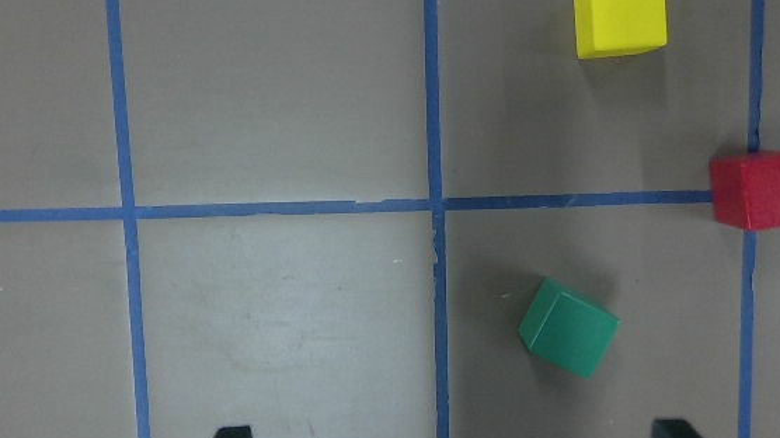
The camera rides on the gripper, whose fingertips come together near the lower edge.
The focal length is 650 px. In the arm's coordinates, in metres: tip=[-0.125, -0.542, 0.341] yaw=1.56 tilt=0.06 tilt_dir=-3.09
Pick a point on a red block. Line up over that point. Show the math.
Red block: at (762, 190)
Where the gripper would land: (418, 252)
Offset right in the image ≈ 0.238 m
Offset up in the image ≈ 0.045 m
Image right, in the arm's axes = (cos(yaw), sin(yaw)) = (cos(1.56), sin(1.56)) = (0.011, 1.000)
Image up, in the arm's axes = (-sin(yaw), cos(yaw)) = (-1.000, 0.011)
Move = offset right × image right + offset up × image up = 0.238 × (0.011, 1.000) + 0.045 × (-1.000, 0.011) = (-0.042, 0.238) m
Goal = tip + move = (-0.125, -0.542) + (-0.042, 0.238) = (-0.167, -0.304) m
Length of the move = √((-0.042)² + 0.238²) = 0.242 m
Lined up to begin with (within 0.02 m)? 0.242 ≥ 0.02, so no
